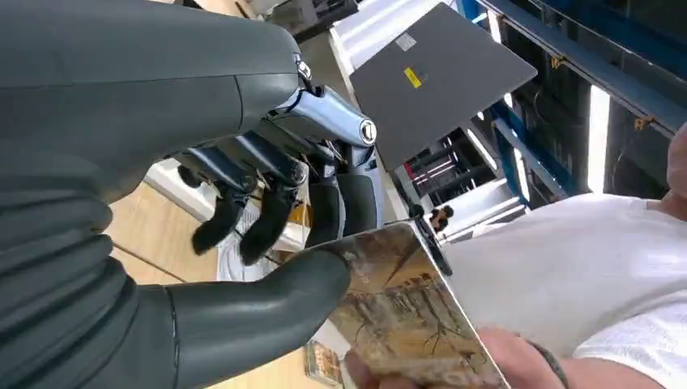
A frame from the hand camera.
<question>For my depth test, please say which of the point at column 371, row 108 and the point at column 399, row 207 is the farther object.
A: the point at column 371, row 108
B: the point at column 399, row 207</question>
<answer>A</answer>
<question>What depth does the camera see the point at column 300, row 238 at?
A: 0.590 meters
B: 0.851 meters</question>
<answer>A</answer>
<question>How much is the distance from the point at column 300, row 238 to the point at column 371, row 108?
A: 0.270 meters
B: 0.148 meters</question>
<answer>A</answer>
